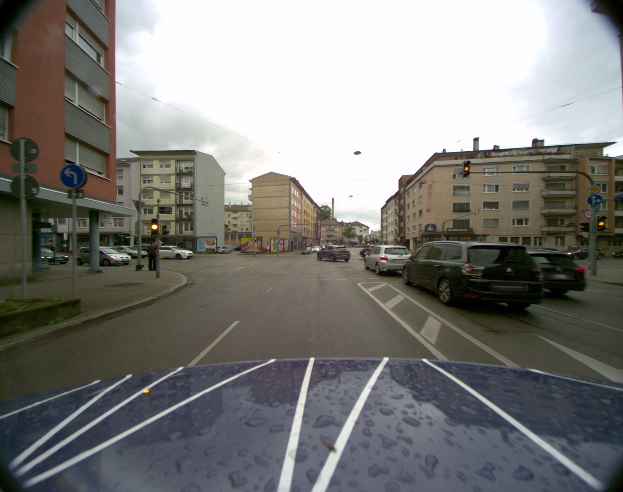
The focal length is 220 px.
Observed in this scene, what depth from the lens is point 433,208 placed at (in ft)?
124

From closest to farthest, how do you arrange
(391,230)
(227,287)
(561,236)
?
(227,287)
(561,236)
(391,230)

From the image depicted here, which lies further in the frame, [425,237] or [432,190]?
[425,237]

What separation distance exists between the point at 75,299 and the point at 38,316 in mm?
3228

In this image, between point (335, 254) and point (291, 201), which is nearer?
point (335, 254)

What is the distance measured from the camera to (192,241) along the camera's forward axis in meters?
39.2

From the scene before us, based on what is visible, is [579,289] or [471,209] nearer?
[579,289]

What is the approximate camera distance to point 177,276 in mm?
12515

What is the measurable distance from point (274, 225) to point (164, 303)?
4800cm

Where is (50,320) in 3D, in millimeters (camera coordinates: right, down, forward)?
(-5309, 1448, 4428)

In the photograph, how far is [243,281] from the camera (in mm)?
11087

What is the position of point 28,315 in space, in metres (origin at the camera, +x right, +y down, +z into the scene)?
(-5.72, 1.35, 4.40)

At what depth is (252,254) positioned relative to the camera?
1512 inches

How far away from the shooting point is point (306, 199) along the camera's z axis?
69277 mm

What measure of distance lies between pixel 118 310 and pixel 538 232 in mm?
50371

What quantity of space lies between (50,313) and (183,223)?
41.7 m

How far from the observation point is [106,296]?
717cm

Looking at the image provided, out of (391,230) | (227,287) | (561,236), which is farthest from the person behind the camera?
(391,230)

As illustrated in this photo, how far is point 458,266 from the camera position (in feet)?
16.7

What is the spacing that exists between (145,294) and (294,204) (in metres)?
49.6

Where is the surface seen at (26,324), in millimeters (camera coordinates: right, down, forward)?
(-5270, 1389, 4023)

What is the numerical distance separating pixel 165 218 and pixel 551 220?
215ft

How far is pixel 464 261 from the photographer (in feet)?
15.9
